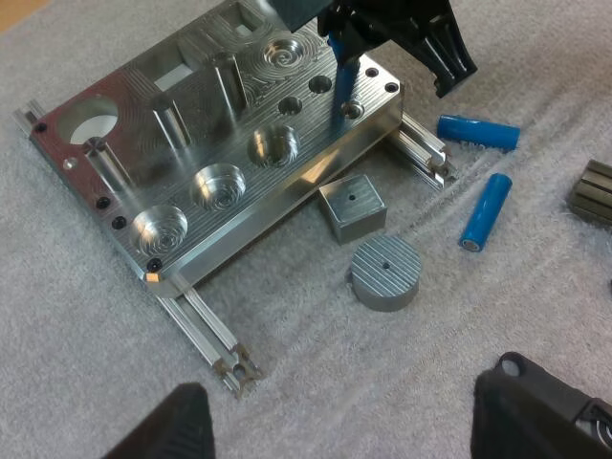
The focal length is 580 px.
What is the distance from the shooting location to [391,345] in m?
0.415

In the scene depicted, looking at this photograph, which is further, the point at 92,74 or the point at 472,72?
the point at 92,74

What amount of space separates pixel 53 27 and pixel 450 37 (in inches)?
17.51

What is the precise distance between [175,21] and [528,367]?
0.460m

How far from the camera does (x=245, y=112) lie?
1.487 ft

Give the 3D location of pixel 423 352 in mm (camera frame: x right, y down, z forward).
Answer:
(74, 79, 411)

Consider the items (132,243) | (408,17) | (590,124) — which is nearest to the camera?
(408,17)

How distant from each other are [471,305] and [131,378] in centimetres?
25.0

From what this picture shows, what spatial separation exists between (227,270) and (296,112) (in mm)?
134

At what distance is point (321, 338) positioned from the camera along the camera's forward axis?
0.421 m

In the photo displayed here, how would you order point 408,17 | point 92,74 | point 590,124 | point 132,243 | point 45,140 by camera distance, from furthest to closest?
point 92,74 → point 590,124 → point 45,140 → point 132,243 → point 408,17

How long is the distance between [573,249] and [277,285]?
0.224m

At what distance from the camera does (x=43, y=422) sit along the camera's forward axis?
409mm

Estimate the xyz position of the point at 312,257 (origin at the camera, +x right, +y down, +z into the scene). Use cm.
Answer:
(-0.4, 1.4, 45.3)

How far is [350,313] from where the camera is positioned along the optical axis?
0.429 metres

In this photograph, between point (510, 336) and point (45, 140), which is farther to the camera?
point (45, 140)

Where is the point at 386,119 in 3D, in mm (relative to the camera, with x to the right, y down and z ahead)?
(55, -96, 462)

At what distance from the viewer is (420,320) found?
422 mm

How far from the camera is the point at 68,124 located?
0.469m

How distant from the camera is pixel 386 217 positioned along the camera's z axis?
0.464m

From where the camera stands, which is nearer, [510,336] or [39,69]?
[510,336]

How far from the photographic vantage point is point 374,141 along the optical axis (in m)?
0.472

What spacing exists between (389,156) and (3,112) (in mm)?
362
